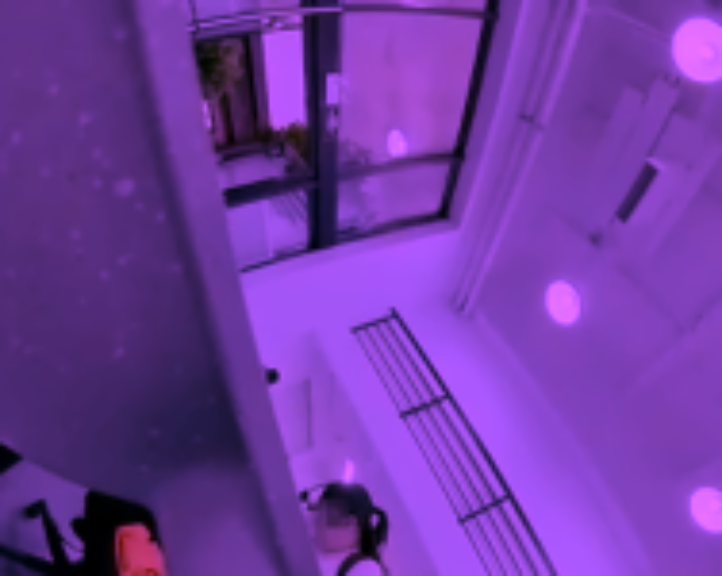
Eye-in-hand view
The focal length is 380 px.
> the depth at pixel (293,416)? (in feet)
20.6 ft
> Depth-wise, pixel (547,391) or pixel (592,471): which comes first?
pixel (592,471)
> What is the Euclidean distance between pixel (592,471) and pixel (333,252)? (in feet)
13.9 ft
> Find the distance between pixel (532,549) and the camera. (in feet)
11.2 ft
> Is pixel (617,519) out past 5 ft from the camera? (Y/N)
Y
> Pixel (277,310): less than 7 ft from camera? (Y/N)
N
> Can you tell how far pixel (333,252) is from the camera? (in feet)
14.6 ft
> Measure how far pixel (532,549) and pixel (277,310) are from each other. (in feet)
13.3 ft
